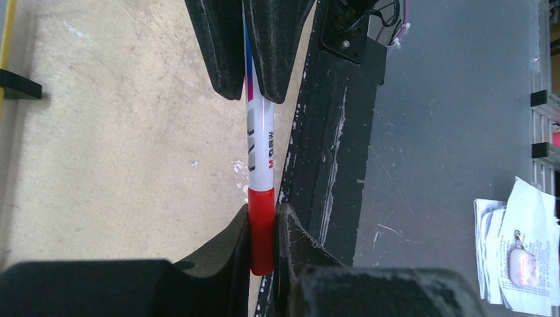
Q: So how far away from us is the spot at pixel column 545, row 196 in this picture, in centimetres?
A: 51.6 cm
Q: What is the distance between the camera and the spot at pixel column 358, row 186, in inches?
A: 14.3 in
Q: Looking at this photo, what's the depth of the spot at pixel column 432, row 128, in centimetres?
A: 44.0 cm
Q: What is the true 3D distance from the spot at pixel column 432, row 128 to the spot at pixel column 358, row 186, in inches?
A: 7.0 in
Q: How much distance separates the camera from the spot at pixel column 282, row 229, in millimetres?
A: 103 mm
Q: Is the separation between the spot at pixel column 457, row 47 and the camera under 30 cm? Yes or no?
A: no
